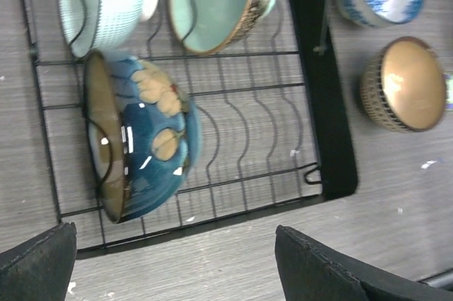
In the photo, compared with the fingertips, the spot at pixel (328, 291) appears lower.
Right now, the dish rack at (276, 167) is 25.9 centimeters from the gripper tips.
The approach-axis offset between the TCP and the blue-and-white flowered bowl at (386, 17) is 31.8 centimeters.
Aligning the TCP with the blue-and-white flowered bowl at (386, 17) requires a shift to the right.
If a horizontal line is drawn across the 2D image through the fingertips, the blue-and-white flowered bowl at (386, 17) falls above it.
